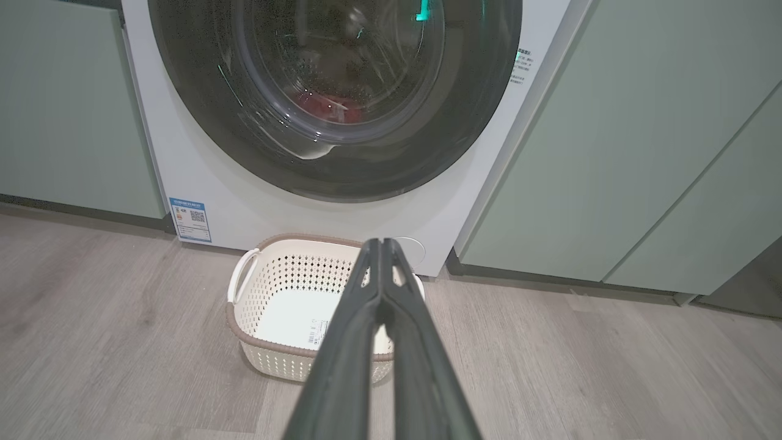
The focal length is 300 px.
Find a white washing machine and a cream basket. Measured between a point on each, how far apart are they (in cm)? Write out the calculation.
White washing machine: at (330, 106), depth ≈ 50.8 cm
Cream basket: at (300, 264), depth ≈ 62.0 cm
Offset across the image ≈ 30.2 cm
Depth offset = 62.0 - 50.8 = 11.2 cm
Distance = sqrt(offset across the image^2 + depth offset^2) = sqrt(30.2^2 + 11.2^2) = 32.2 cm
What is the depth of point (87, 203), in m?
0.596
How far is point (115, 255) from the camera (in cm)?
65.0
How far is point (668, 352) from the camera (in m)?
0.761
